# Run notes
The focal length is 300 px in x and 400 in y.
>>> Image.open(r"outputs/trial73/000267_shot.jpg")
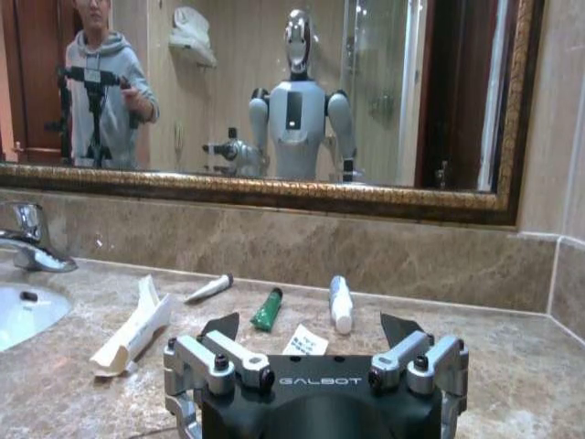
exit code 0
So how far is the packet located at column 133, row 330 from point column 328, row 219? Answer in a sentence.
Point column 328, row 219 lies at a distance from the packet located at column 133, row 330 of about 39.6 cm.
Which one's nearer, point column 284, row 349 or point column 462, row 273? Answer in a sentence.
Between point column 462, row 273 and point column 284, row 349, the nearer to the camera turns out to be point column 284, row 349.
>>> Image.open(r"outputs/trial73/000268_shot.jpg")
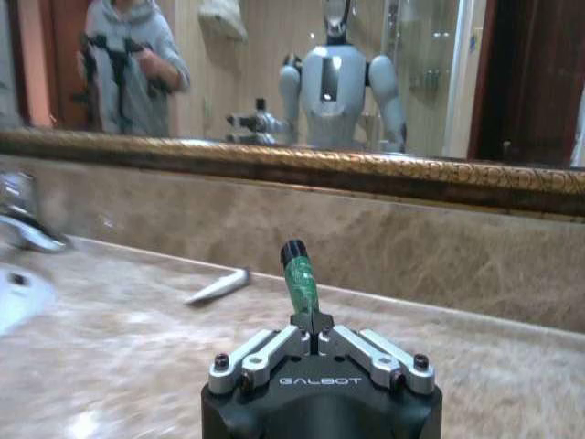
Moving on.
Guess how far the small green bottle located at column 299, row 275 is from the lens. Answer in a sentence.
From the lens, the small green bottle located at column 299, row 275 is about 22.3 cm away.
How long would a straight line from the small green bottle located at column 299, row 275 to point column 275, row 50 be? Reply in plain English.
Straight-line distance, the small green bottle located at column 299, row 275 to point column 275, row 50: 266.0 cm.
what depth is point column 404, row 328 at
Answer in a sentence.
Looking through the camera, point column 404, row 328 is about 42.1 cm away.
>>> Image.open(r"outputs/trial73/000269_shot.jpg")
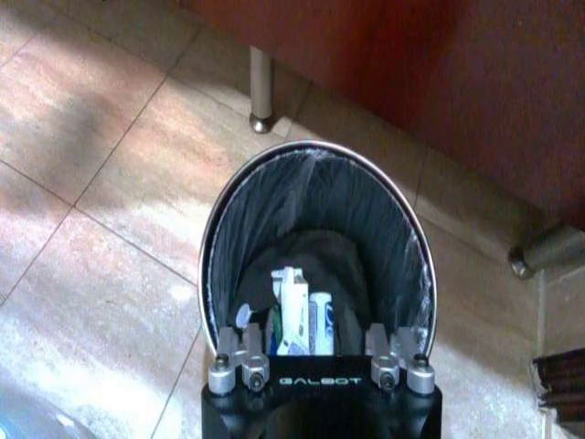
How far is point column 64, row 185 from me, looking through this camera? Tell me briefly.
Point column 64, row 185 is at a depth of 58.3 cm.
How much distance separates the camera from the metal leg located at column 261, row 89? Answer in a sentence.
The depth of the metal leg located at column 261, row 89 is 60.1 cm.
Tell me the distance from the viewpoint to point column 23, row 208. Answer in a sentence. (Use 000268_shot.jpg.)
Seen from the camera, point column 23, row 208 lies at a depth of 56.9 cm.
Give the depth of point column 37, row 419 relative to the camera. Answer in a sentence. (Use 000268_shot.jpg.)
In camera coordinates, point column 37, row 419 has a depth of 25.7 cm.
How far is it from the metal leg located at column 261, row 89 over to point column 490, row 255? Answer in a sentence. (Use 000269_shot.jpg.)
The vector from the metal leg located at column 261, row 89 to point column 490, row 255 has a length of 55.4 cm.
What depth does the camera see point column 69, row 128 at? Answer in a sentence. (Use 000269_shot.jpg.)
The picture puts point column 69, row 128 at a depth of 62.9 cm.
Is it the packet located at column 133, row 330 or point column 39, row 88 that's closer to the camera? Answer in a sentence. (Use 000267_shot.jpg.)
Looking at the packet located at column 133, row 330 and point column 39, row 88, the camera sits closer to the packet located at column 133, row 330.
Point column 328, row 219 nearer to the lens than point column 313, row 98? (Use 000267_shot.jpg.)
Yes
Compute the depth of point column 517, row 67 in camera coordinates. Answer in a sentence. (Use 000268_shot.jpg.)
Seen from the camera, point column 517, row 67 lies at a depth of 112.4 cm.
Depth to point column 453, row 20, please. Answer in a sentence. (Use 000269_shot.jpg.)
The distance between the lens and point column 453, row 20 is 34.5 cm.
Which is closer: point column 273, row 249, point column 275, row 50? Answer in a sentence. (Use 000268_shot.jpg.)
Looking at point column 273, row 249 and point column 275, row 50, what sits nearer the lens is point column 273, row 249.
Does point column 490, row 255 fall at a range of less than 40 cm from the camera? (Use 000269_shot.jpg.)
No
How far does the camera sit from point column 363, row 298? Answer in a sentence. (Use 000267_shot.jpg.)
Measured from the camera, point column 363, row 298 is 62.6 cm away.
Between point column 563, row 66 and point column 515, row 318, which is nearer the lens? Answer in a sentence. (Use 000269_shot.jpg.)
Looking at point column 515, row 318 and point column 563, row 66, the camera sits closer to point column 563, row 66.
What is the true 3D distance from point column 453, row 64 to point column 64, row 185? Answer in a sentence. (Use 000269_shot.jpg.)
The real-world distance between point column 453, row 64 and point column 64, row 185 is approximately 69.7 cm.
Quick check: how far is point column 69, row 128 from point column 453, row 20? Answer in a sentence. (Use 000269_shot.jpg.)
The real-world distance between point column 69, row 128 and point column 453, row 20 is approximately 72.7 cm.
